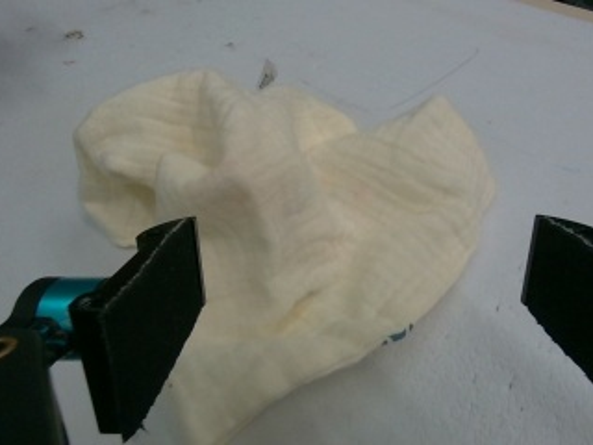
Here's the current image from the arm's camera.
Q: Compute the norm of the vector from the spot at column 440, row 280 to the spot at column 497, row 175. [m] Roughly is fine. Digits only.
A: 0.09
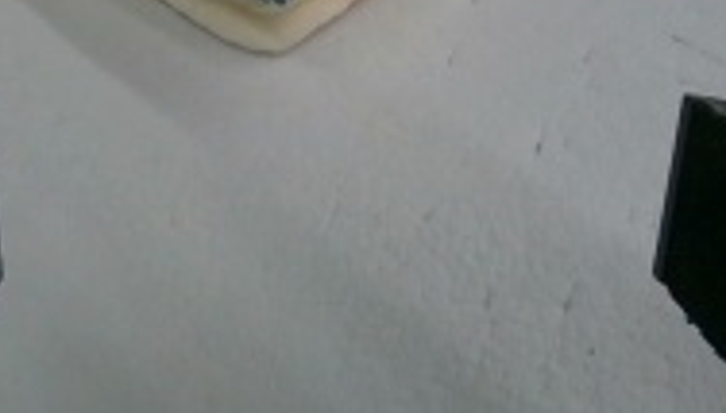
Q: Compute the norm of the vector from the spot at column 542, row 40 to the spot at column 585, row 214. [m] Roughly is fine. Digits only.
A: 0.04
